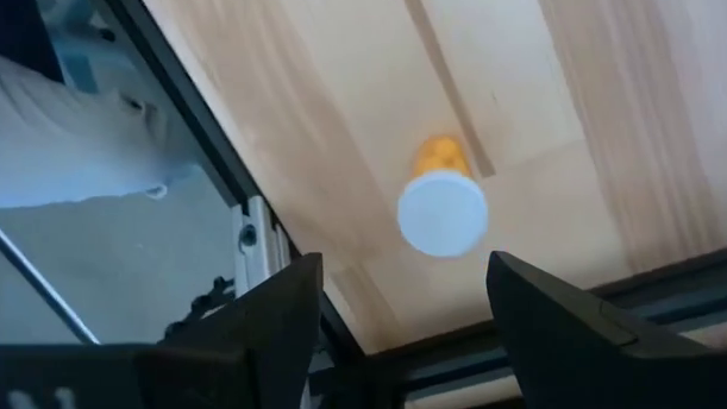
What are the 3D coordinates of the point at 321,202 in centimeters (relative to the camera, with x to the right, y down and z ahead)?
(-2.0, -0.1, 18.3)

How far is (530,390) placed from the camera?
0.270 feet

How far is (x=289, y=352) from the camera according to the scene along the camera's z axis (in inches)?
2.98

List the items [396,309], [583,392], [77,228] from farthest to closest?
[77,228]
[396,309]
[583,392]

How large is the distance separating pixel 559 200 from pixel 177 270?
1.334 metres

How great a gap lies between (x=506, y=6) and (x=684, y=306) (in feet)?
0.454

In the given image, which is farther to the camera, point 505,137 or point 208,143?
point 208,143

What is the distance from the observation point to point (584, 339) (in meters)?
0.064

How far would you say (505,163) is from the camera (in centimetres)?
16.1

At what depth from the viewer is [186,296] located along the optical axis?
1.320m

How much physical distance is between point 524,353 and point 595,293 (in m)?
0.112

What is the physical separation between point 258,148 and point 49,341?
75.51 inches

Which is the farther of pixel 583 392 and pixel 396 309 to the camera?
pixel 396 309

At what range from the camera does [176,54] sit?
6.57 inches

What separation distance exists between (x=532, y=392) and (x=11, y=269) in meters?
1.886

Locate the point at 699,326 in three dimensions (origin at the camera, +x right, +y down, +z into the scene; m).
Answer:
(0.137, 0.050, 0.153)

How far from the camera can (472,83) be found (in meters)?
0.150

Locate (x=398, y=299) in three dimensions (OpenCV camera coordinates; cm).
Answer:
(1.8, 4.8, 19.7)

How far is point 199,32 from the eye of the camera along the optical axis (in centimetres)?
16.0

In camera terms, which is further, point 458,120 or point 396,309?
point 396,309

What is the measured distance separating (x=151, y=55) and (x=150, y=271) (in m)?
1.327

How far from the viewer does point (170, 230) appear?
121.8 centimetres

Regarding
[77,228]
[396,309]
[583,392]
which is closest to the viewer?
[583,392]
